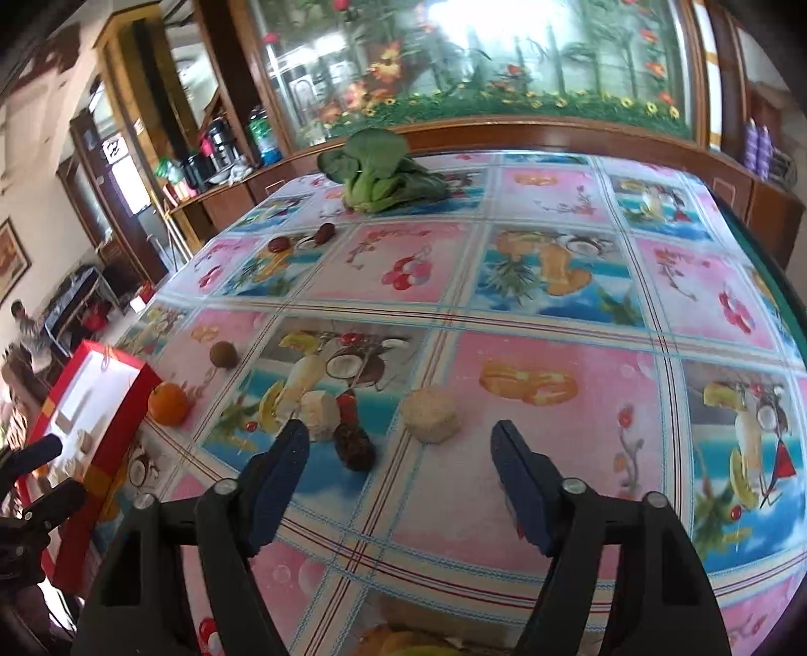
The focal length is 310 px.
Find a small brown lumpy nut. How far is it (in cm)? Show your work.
Pixel: (354, 447)
Edges: (340, 423), (367, 471)
Size in the image = √((367 - 340)² + (471 - 423)²) = 55 px
True size ≈ 2.6 cm
Distance from the camera = focal length · true size / size in the image = 310 · 2.6 / 55 = 14.7 cm
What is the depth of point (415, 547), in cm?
11.1
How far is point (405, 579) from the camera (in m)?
0.10
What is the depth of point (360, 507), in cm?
12.9
